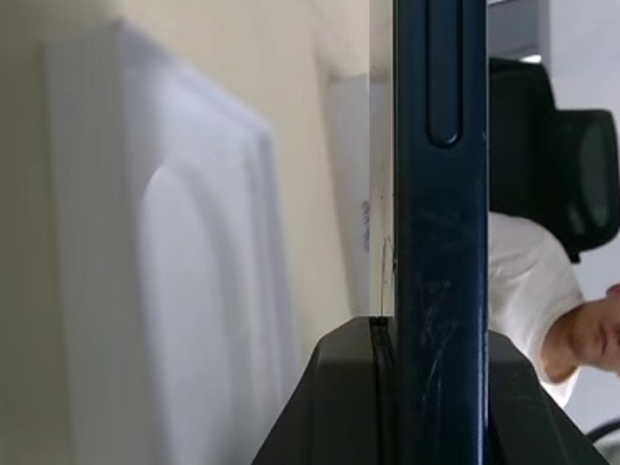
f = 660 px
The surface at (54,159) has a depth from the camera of 6.1in.
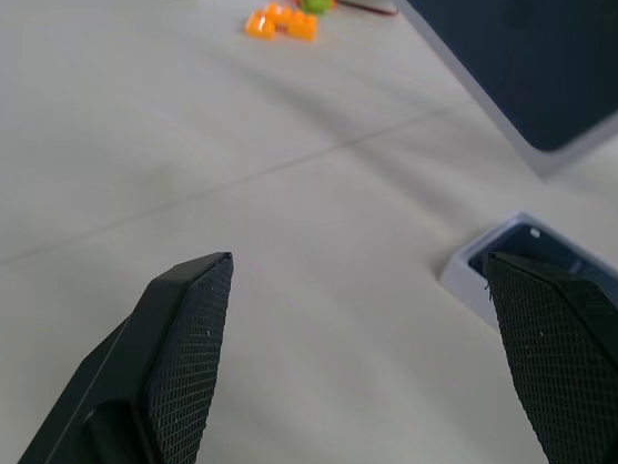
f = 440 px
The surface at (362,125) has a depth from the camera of 14.2in.
